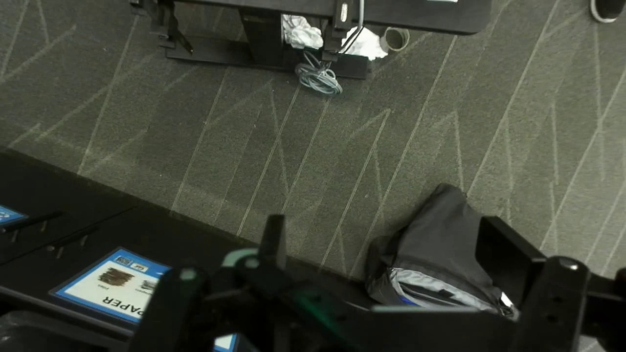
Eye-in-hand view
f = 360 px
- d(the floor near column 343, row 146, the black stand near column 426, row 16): 76.2 centimeters.
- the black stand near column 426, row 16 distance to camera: 45.7 centimeters.
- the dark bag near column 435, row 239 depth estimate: 113.5 centimeters.
